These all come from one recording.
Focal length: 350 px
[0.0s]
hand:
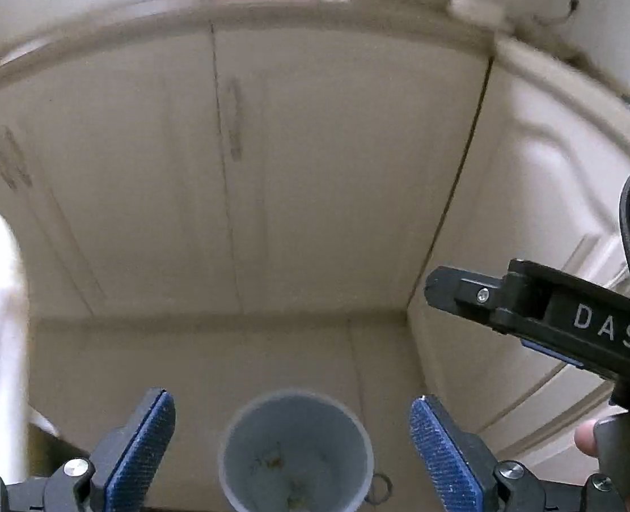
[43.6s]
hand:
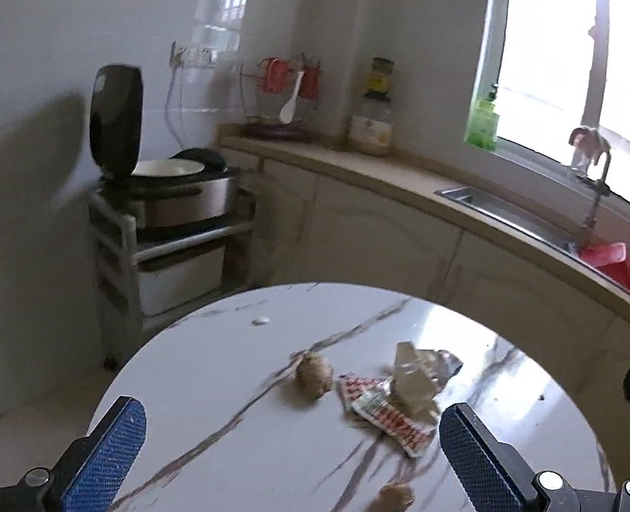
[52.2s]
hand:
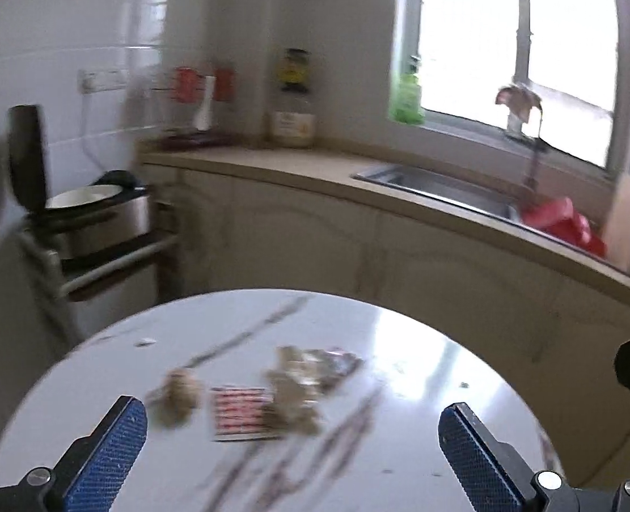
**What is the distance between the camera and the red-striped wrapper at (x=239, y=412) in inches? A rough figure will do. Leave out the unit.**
13

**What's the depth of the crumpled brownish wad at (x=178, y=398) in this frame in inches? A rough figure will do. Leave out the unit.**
13

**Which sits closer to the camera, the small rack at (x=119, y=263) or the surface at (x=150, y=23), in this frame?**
small rack at (x=119, y=263)

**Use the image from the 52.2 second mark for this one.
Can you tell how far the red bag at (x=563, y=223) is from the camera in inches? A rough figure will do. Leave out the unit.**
32

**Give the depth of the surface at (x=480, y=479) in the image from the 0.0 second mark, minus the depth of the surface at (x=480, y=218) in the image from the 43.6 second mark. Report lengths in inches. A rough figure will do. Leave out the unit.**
-31

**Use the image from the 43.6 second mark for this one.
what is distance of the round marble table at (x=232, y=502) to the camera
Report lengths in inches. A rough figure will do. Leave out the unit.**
9

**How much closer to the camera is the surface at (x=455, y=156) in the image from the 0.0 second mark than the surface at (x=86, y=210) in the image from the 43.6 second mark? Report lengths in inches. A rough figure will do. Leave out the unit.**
15

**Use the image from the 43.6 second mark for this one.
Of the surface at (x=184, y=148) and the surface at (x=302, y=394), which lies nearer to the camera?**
surface at (x=302, y=394)

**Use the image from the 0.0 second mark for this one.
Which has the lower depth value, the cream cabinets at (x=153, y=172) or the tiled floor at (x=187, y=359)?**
cream cabinets

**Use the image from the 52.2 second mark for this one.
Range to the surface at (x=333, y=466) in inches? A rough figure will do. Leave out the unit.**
11

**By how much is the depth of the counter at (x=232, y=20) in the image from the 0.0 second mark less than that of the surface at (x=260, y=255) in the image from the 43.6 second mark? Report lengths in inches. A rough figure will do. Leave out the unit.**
36

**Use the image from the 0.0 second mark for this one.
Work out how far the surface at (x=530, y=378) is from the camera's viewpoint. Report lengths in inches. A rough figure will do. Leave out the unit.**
20

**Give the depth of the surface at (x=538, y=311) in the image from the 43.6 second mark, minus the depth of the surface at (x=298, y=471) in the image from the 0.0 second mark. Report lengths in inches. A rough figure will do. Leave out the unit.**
6

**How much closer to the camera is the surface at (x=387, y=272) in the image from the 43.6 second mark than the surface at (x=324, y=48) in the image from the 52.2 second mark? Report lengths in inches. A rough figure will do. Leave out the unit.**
11

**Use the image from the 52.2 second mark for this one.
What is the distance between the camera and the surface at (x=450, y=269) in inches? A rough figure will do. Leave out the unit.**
32

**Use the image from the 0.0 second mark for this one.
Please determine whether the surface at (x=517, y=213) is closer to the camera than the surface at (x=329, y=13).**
No

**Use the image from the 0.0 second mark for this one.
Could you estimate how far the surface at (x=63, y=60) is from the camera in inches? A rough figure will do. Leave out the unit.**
16

